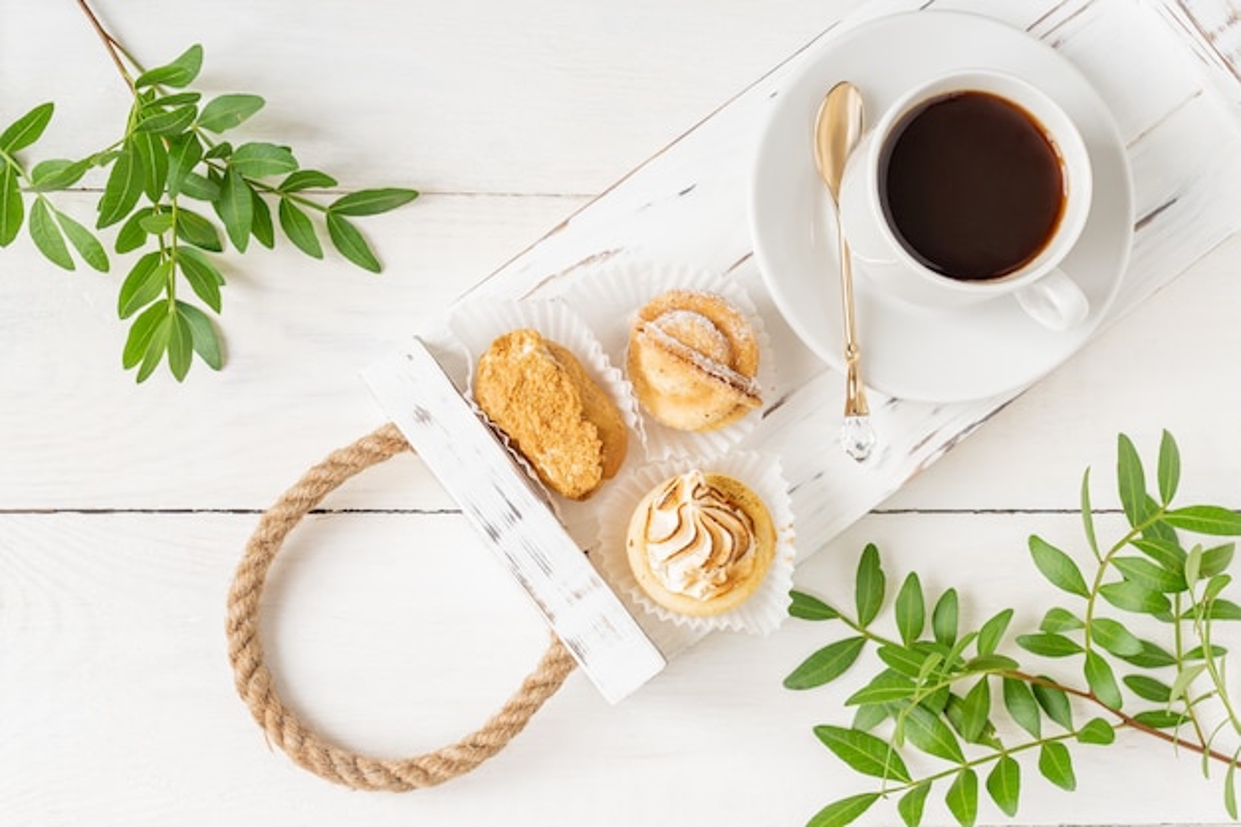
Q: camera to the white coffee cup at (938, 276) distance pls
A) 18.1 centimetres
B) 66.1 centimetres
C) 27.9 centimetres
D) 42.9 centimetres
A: B
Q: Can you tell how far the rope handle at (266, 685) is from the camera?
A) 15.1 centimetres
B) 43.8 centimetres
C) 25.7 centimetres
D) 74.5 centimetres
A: D
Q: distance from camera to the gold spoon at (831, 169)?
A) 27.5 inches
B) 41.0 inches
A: A
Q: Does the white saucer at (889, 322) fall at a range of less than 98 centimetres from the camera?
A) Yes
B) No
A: A
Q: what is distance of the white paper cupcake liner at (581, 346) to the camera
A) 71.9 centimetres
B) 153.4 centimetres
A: A
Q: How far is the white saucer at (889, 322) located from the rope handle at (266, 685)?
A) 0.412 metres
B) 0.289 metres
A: B
